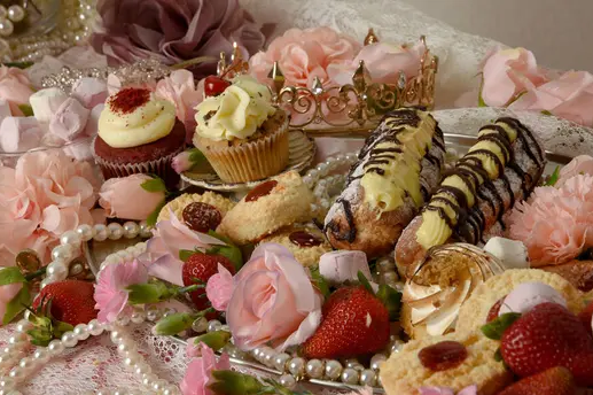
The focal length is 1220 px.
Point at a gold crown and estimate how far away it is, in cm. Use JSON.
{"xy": [345, 98], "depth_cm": 87.7}
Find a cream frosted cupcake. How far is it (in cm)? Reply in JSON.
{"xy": [242, 132], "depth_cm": 81.2}
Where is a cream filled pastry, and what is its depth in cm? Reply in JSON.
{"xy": [388, 183], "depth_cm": 71.4}
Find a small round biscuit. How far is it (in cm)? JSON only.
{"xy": [454, 379], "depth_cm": 56.4}
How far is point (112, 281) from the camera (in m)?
0.69
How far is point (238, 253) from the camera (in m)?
0.72
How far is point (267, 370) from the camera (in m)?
0.65
